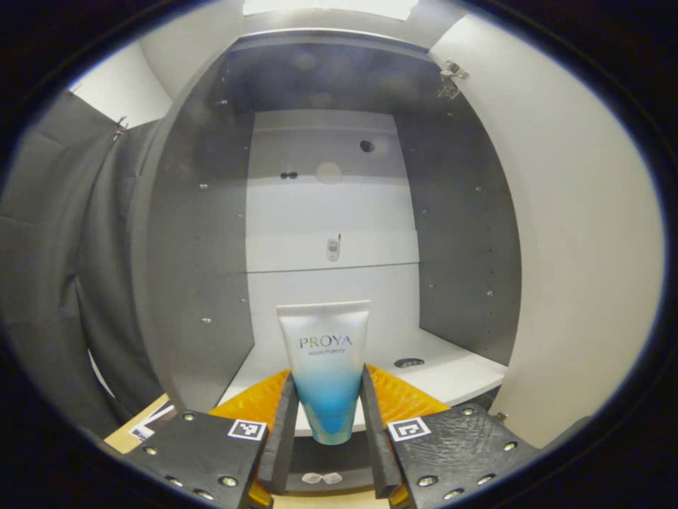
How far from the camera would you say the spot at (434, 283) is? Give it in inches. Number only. 16.4
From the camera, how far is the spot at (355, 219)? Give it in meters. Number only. 0.476
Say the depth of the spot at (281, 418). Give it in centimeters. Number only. 7.0
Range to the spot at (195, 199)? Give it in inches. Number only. 8.2
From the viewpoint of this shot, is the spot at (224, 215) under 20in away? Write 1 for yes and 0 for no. 1
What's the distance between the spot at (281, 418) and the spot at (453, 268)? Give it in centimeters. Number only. 36.7
